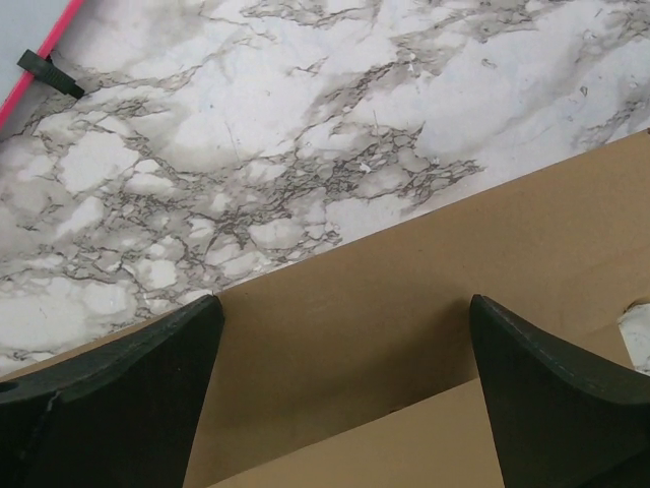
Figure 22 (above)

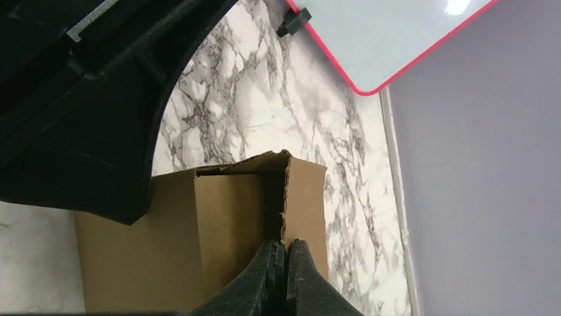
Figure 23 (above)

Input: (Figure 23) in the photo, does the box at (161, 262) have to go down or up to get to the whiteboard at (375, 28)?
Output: Up
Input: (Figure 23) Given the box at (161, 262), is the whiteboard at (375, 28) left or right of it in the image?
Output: Right
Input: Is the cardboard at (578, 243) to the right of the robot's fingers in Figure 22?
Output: Yes
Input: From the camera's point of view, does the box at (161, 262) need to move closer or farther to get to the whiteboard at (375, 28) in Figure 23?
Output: Farther
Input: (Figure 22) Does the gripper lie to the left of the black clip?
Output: No
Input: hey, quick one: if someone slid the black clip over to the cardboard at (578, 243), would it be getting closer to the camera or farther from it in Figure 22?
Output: Closer
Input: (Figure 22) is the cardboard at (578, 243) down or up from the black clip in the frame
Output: Down
